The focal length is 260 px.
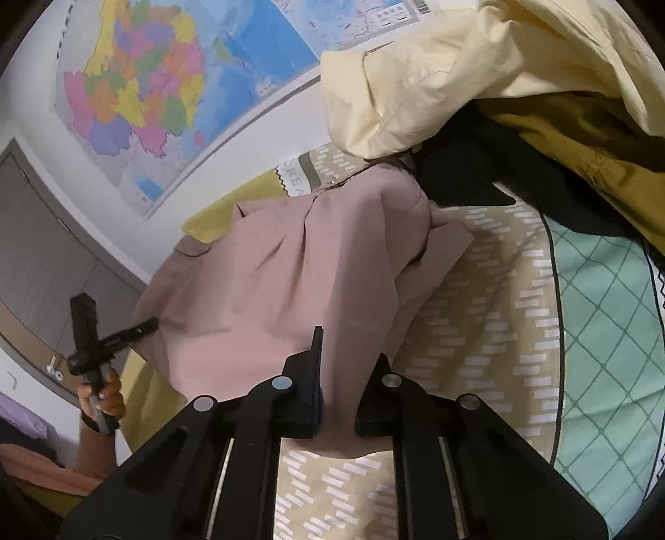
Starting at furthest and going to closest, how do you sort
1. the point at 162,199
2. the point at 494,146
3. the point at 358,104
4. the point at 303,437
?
the point at 162,199 → the point at 358,104 → the point at 494,146 → the point at 303,437

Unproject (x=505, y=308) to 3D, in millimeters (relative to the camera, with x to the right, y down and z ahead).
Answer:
(98, 20, 123)

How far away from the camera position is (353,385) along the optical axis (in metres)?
0.081

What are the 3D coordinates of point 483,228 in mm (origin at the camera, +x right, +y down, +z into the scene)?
(107, -33, 160)

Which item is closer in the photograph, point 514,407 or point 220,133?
point 514,407

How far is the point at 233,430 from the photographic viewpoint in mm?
67

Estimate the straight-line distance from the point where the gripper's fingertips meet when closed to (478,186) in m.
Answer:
0.145

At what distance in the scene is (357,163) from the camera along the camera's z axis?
1.017ft

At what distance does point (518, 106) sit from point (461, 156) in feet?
0.192

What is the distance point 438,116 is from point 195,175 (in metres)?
0.505

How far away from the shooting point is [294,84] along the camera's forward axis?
26.0cm

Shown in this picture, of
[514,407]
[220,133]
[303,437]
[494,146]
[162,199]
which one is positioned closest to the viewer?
[303,437]

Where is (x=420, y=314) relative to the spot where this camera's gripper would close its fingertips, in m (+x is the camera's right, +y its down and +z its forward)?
(0.054, -0.011, 0.027)

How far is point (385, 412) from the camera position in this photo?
0.232 ft

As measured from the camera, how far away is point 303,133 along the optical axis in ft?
1.079

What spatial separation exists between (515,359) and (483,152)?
0.423 feet

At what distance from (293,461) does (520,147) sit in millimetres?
247

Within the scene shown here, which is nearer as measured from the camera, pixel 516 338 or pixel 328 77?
pixel 516 338

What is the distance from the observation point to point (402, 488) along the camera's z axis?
4.2 cm

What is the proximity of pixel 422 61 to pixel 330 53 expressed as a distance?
0.121 metres

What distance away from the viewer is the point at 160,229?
69.9 cm

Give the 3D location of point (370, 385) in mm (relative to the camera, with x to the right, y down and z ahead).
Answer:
(12, 38, 82)

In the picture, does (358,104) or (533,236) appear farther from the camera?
(358,104)

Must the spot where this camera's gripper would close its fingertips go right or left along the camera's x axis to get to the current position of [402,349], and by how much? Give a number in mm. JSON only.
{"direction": "right", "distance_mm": 41}

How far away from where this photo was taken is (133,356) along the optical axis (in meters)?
0.429

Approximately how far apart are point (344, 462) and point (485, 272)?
0.144 m

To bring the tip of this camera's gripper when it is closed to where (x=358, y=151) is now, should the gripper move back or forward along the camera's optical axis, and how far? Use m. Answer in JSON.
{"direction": "forward", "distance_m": 0.036}
